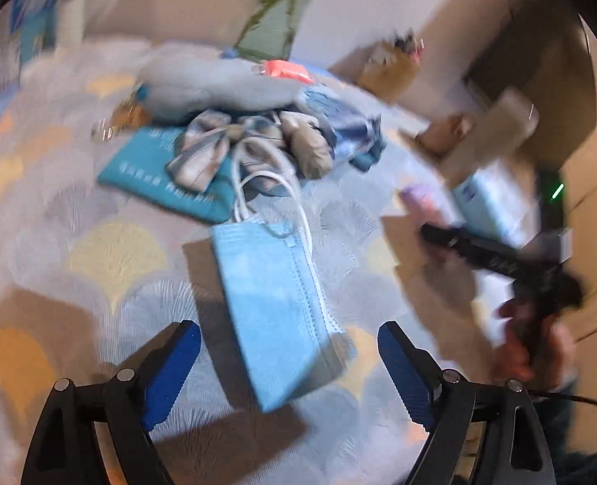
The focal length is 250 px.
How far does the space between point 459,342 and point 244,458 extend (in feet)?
0.676

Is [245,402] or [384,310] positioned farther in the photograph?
[384,310]

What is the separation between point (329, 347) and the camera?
0.111 metres

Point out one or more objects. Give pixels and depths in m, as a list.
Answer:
- crumpled patterned cloth (273, 145): 0.148 m
- scallop-patterned mat (117, 251): 0.111 m
- blue face mask (278, 309): 0.110 m

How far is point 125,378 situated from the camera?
2.32 inches

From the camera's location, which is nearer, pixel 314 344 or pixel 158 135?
pixel 314 344

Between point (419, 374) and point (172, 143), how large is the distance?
0.197 meters

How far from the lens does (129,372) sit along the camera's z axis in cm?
6.2

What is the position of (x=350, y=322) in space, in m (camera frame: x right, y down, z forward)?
(0.033, 0.050, 0.151)

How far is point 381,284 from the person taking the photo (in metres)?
0.178

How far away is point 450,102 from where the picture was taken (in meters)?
0.511

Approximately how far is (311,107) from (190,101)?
0.308ft

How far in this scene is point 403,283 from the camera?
0.623 ft

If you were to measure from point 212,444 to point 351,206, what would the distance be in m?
0.194

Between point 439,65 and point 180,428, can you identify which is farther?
point 439,65

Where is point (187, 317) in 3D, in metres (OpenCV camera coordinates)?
(-0.056, 0.037, 0.113)

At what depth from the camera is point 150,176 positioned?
0.132 m

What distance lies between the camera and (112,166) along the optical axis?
0.400ft
